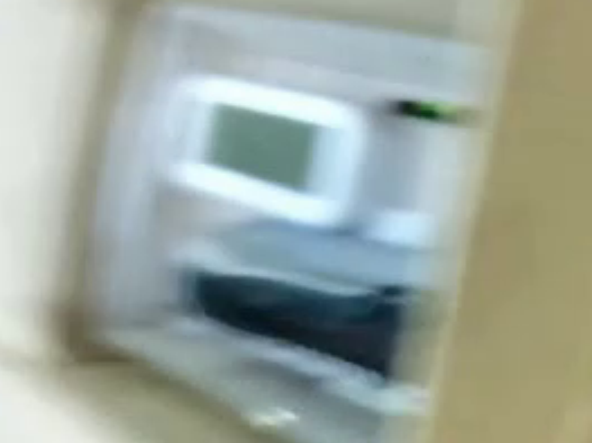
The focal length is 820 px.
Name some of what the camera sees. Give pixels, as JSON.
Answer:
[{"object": "box", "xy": [581, 250]}]

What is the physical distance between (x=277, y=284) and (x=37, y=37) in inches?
10.37

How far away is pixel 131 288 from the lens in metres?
0.560

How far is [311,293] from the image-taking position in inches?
14.90

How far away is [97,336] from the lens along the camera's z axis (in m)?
0.551

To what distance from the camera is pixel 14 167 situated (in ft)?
1.766

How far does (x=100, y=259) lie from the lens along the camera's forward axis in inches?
21.59

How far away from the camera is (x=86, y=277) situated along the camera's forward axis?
0.543m

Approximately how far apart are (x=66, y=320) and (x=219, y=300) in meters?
0.168

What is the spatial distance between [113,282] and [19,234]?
7.3 centimetres

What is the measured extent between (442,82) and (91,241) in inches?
9.99

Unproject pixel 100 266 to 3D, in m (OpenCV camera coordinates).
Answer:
(-0.134, 0.029, 0.549)

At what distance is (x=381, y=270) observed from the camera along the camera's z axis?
15.24 inches

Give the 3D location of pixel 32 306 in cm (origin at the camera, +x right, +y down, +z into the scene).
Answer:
(-17.7, 5.4, 53.0)

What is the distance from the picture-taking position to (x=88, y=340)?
54.6cm
